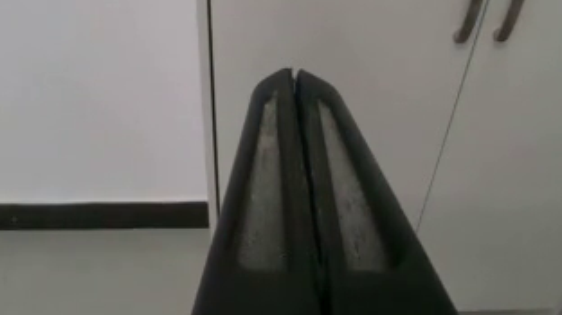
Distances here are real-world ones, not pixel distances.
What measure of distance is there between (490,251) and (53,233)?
80.0cm

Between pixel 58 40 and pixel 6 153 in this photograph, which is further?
pixel 6 153

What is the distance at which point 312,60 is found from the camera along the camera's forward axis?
0.554 metres

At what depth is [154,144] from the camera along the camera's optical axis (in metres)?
1.024

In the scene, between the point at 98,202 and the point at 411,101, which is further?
the point at 98,202

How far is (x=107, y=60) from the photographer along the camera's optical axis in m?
0.887

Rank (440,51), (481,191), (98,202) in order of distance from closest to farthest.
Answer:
(440,51), (481,191), (98,202)

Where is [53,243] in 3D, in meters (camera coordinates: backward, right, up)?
(-1.133, -0.444, -0.166)

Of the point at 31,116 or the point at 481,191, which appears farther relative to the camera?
the point at 31,116

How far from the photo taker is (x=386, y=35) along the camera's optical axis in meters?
0.545

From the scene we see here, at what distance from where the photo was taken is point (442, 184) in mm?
714

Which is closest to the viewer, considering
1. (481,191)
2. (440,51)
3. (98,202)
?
(440,51)

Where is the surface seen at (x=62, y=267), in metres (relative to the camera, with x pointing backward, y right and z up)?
(-1.102, -0.413, -0.205)

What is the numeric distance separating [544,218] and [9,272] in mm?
906

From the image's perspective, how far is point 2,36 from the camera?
84.6 centimetres

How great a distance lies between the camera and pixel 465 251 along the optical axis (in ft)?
2.684

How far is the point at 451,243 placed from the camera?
2.631ft

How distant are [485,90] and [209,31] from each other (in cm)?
29.1

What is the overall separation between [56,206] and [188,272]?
28.0cm

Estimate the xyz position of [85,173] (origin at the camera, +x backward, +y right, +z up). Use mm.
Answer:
(-1064, -359, -29)

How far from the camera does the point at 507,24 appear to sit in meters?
0.547

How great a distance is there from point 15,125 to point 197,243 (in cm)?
40.2

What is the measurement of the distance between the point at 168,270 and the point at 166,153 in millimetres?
227
